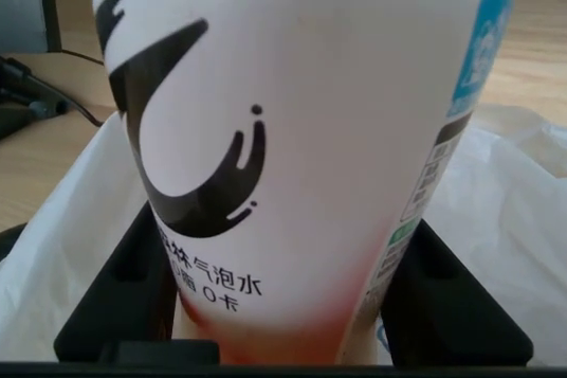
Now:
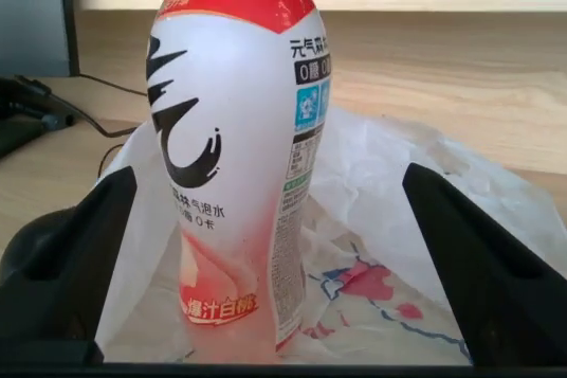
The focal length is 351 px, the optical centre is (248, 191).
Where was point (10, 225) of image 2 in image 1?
out of view
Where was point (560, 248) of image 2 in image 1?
out of view
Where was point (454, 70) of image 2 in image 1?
[530, 40]
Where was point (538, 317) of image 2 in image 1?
on the gripper
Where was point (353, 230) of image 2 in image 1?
hidden
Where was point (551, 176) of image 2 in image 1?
out of view
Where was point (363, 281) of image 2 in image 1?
hidden
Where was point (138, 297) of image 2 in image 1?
hidden
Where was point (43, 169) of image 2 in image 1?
[26, 166]
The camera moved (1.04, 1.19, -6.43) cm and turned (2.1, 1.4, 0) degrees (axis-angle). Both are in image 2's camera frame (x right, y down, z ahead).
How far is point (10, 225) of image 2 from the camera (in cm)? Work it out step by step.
Same point in image 1: out of view, so can't triangulate
Depth ≈ 30.1 cm
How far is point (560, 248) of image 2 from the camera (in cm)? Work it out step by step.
Same point in image 1: out of view, so can't triangulate
Depth ≈ 19.0 cm
